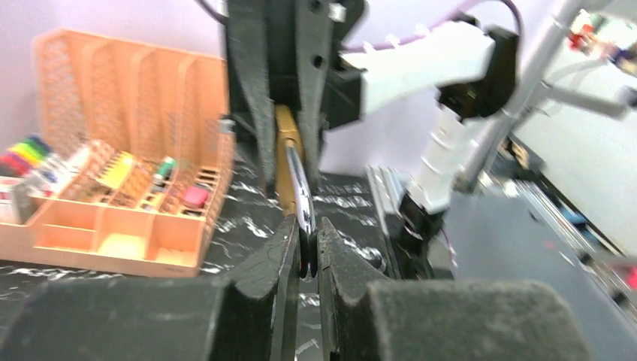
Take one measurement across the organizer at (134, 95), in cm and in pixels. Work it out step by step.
Actual span ≈ 42.2 cm
Opposite edges: (103, 270), (143, 44)
Span in pixels = √((143 - 103)² + (270 - 44)²) = 230 px
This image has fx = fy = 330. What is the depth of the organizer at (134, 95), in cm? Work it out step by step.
Distance = focal length · actual span / span in pixels = 330 · 42.2 / 230 = 60.5 cm
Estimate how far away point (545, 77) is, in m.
0.75
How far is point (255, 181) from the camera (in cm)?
79.1
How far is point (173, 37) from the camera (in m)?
0.70
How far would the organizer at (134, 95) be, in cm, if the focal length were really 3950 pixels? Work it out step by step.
Distance = focal length · actual span / span in pixels = 3950 · 42.2 / 230 = 724.7 cm
